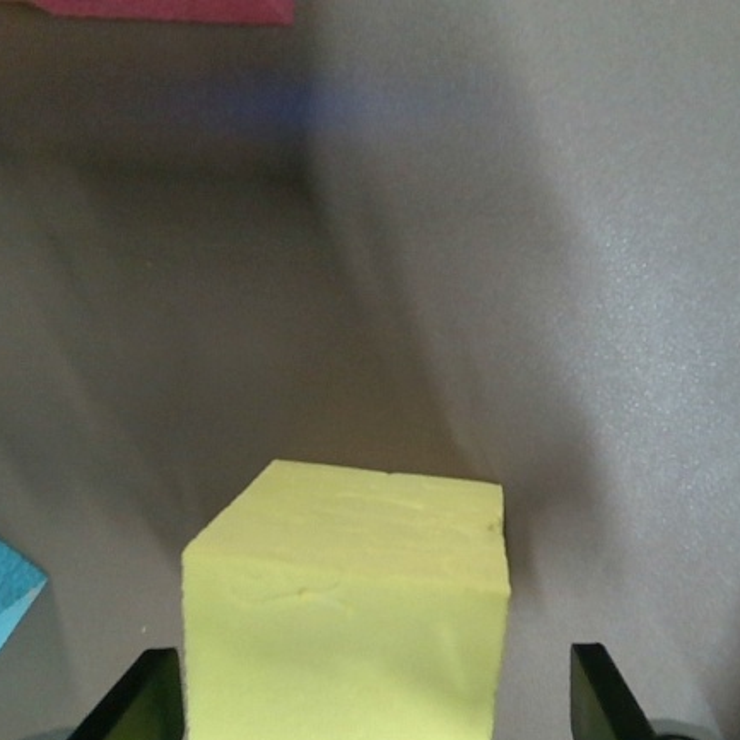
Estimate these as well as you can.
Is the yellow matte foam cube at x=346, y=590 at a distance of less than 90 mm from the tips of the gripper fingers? Yep
